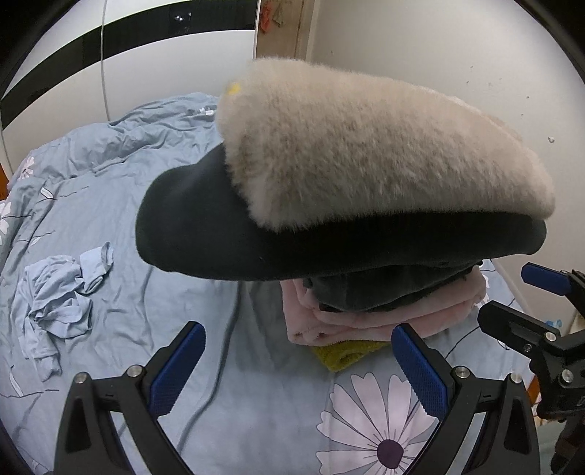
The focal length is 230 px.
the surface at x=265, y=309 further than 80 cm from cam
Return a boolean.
false
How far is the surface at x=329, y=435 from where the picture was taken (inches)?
About 8.3 in.
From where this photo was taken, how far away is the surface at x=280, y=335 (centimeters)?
I'd estimate 29.7 cm.
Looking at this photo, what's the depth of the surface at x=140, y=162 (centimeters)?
I'd say 52.1 cm.
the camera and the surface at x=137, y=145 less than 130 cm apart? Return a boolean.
true
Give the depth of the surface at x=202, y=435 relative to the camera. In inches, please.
Roughly 7.8 in from the viewpoint.
